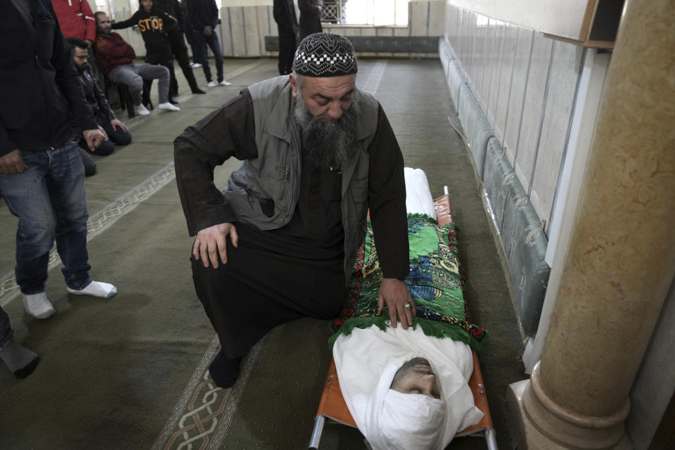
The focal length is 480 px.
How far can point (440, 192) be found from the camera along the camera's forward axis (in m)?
3.57

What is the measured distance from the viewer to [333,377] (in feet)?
5.59

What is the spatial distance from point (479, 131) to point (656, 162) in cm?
266

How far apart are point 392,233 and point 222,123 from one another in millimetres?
760

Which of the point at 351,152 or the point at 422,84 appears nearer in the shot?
the point at 351,152

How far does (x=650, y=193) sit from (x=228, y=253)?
4.35ft

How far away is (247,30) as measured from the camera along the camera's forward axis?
10.6m

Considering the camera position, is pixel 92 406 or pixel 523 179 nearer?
pixel 92 406

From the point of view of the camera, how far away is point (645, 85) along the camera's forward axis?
3.35 ft

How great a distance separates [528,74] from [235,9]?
9543 mm

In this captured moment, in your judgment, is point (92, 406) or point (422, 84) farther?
point (422, 84)

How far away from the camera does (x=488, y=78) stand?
150 inches

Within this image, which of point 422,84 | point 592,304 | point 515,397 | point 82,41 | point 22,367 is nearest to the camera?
point 592,304

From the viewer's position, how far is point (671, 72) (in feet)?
3.23

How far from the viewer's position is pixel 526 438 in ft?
4.93

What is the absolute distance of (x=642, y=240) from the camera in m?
1.13

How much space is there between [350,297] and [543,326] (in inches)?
30.8

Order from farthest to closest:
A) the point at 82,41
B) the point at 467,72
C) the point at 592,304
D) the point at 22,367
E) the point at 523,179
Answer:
the point at 467,72 → the point at 82,41 → the point at 523,179 → the point at 22,367 → the point at 592,304

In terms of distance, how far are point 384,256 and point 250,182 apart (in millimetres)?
604

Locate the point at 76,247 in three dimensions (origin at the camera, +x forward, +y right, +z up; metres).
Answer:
(2.29, -1.24, -0.11)

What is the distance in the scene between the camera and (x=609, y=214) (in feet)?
3.78

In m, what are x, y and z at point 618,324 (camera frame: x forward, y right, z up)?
(1.25, 0.73, -0.26)

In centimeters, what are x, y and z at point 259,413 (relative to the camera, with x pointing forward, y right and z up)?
(176, -29, -69)
